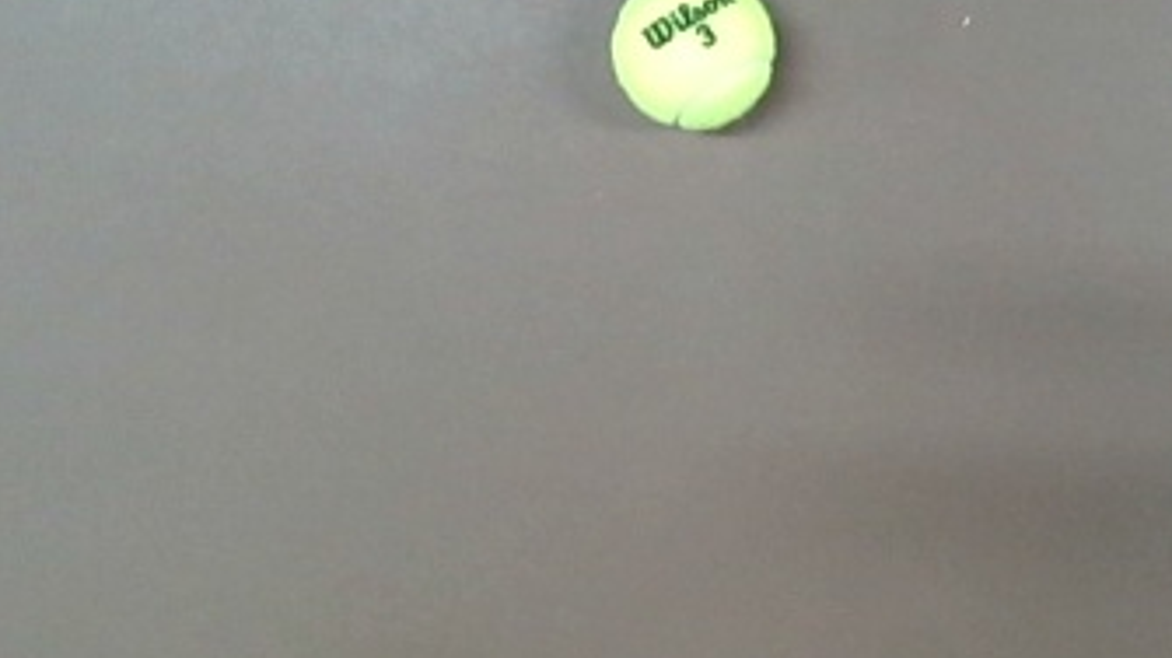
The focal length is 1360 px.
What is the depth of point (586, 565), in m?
0.65
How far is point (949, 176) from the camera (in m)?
0.62
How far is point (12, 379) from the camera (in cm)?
63.1
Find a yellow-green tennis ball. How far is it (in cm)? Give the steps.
Pixel: (694, 40)
Edge pixels: (613, 47), (774, 47)
Apparent span = 774 - 613 = 161 px
Physical span ~ 6.7 cm
Distance = focal length * physical span / apparent span = 1360 * 6.7 / 161 = 56.6 cm
